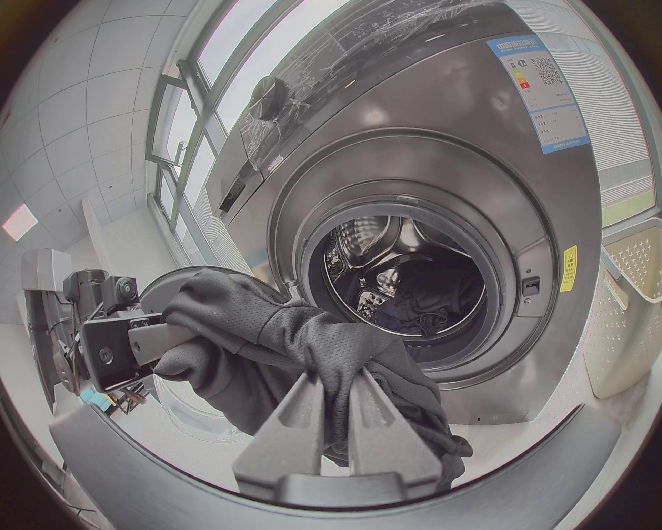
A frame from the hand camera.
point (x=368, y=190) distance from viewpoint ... 7 inches
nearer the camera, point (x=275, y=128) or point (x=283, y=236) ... Point (x=275, y=128)
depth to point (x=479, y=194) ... 5 inches
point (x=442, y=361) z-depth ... 10 inches
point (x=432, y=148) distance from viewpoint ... 5 inches
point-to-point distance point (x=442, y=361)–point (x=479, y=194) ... 11 inches
